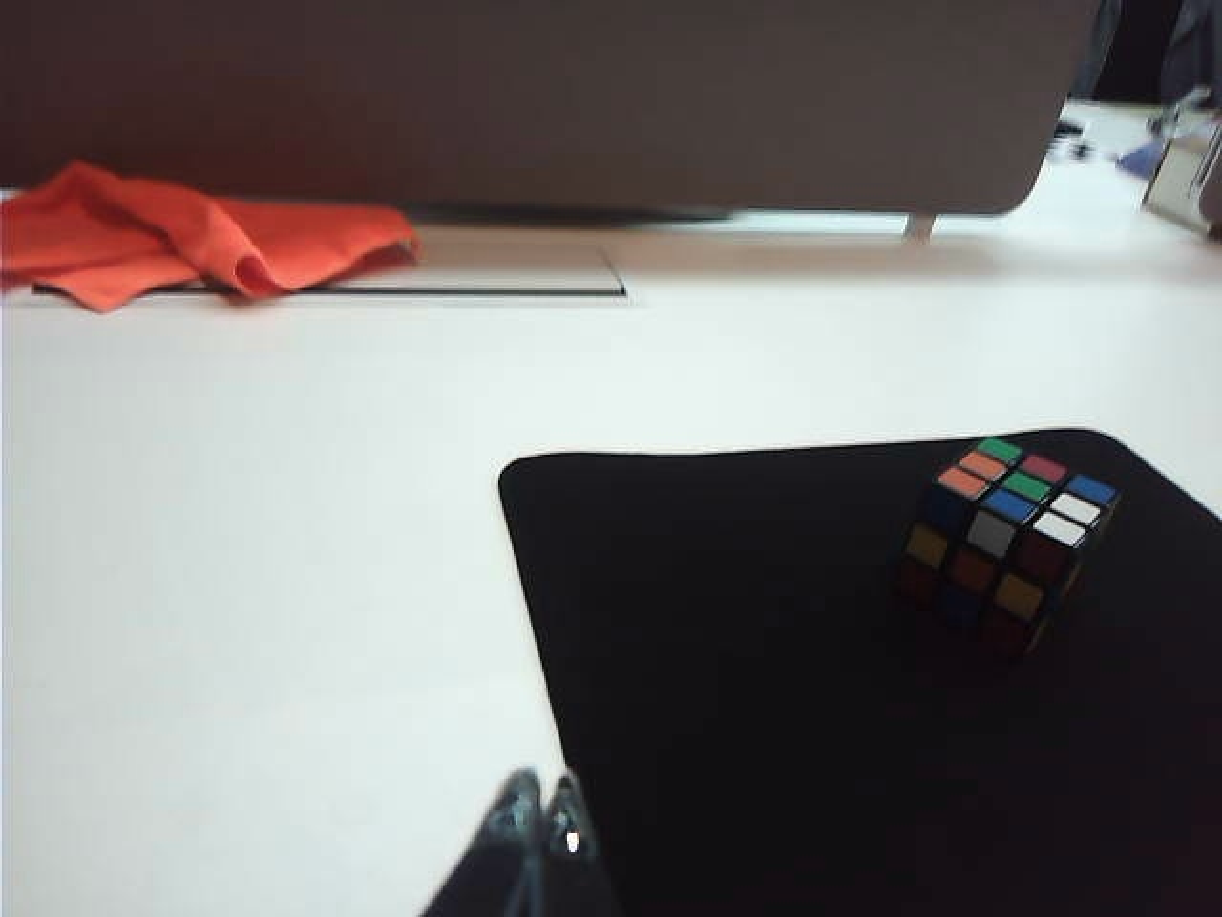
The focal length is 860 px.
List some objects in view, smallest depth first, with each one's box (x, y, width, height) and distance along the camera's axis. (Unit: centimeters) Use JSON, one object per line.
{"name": "black mat", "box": [500, 430, 722, 487], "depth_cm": 30.8}
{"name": "rubik's cube", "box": [895, 437, 224, 220], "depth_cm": 32.8}
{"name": "orange cloth", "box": [0, 162, 416, 149], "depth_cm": 57.0}

